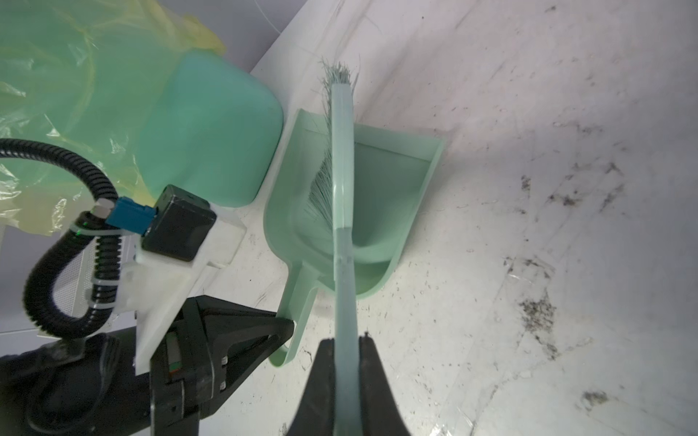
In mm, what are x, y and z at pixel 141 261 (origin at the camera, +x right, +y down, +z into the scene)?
(-105, 25, 127)

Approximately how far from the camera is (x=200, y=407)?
140 mm

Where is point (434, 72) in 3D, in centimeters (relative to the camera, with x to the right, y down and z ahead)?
(7.1, -10.3, 19.4)

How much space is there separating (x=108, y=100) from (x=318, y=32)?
24.0 centimetres

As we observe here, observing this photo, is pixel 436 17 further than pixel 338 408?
Yes

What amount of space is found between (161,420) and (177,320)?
0.056 meters

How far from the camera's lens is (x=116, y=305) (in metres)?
0.134

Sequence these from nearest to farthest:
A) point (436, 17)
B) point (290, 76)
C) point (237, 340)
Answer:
point (237, 340) → point (436, 17) → point (290, 76)

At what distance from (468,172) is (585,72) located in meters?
0.072

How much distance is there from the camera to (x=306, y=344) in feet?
0.857

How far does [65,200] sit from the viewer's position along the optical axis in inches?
9.29

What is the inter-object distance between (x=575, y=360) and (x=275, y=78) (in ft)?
1.455

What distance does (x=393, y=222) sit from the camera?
0.199 meters

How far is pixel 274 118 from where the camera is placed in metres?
0.343

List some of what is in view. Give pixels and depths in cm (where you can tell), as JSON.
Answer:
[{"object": "mint-green dustpan", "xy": [389, 196]}, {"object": "mint-green brush", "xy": [342, 158]}, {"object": "white marble table", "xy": [529, 113], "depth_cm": 14.5}]

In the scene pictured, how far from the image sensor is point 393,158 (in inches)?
8.05

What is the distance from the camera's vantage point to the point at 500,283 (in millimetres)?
145

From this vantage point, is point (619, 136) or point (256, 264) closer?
point (619, 136)
